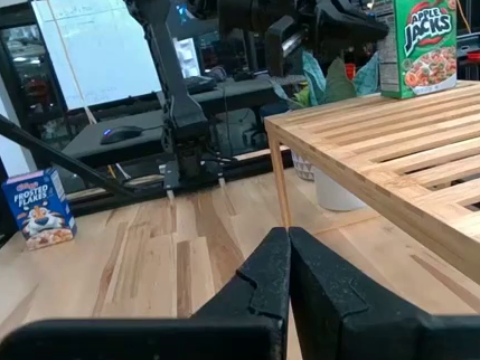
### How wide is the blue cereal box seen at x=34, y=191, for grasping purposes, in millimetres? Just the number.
83

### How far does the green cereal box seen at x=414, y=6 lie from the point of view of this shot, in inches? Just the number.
15.0

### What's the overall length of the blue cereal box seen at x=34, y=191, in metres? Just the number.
0.124

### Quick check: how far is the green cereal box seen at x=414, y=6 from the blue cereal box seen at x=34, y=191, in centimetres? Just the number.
60.1

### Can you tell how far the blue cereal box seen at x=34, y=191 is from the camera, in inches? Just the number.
23.0

